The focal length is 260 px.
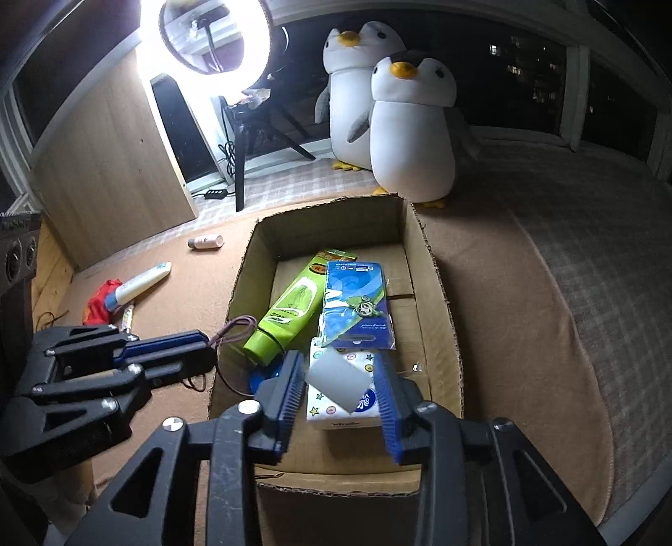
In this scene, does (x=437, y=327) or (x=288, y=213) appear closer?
(x=437, y=327)

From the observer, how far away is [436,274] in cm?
19.0

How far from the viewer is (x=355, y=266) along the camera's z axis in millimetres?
271

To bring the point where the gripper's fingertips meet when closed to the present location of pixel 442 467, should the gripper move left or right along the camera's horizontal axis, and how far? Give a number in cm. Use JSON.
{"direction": "right", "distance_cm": 2.6}

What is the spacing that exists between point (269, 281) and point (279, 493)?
0.734 ft

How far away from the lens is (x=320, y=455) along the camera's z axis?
0.180 m

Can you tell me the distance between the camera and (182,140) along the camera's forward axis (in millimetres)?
450

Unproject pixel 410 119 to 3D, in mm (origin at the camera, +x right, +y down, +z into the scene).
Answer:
(82, -194, 238)

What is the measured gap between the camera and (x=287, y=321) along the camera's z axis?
0.232 meters

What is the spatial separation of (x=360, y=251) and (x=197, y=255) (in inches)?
10.61

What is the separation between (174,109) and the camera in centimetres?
37.8

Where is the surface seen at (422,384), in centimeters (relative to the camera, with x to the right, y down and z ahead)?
(7.0, 7.7, 19.8)

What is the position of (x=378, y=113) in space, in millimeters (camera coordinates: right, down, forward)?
(49, -217, 260)

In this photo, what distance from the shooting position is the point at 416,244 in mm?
237

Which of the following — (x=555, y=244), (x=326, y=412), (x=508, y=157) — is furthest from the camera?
(x=508, y=157)

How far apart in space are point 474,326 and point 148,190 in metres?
0.611

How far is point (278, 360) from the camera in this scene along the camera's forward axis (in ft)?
0.722

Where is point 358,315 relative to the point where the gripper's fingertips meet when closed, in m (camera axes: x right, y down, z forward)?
(0.017, -0.015, 0.091)

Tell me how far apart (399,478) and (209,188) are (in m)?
0.645

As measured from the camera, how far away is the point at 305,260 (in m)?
0.309

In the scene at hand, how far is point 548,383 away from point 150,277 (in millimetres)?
542

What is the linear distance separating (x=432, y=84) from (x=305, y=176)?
1.011ft

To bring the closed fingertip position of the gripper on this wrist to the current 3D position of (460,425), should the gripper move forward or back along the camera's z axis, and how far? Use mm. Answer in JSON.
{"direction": "back", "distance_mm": 59}

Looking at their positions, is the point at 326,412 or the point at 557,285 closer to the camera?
the point at 326,412

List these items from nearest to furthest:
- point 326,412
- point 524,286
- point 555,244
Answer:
point 326,412, point 524,286, point 555,244

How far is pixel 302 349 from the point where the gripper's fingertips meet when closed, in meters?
0.116

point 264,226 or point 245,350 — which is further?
point 264,226
